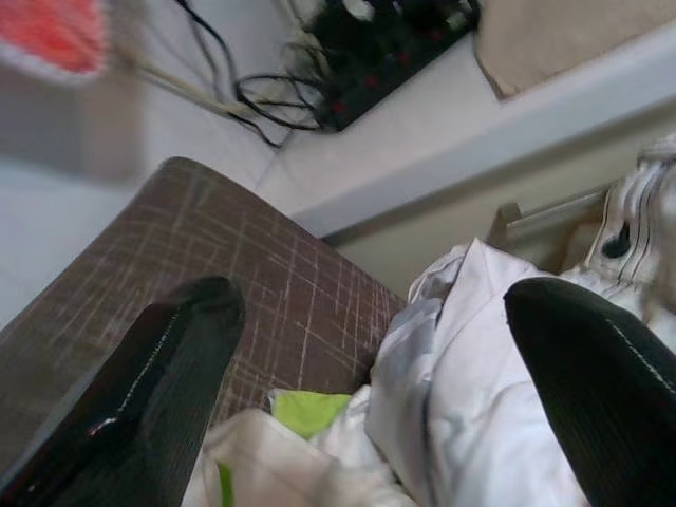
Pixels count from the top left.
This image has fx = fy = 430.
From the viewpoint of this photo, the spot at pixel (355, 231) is 40.4 centimeters away.
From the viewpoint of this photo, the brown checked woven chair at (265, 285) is 32.6 centimeters away.
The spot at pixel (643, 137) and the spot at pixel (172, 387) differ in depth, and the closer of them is the spot at pixel (172, 387).
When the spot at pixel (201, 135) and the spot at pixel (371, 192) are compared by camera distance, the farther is the spot at pixel (201, 135).
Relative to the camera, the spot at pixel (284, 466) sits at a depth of 22.1 centimeters.
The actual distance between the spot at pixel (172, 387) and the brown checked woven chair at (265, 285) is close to 26.2 centimeters.
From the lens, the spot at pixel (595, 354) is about 7.0 centimeters away.
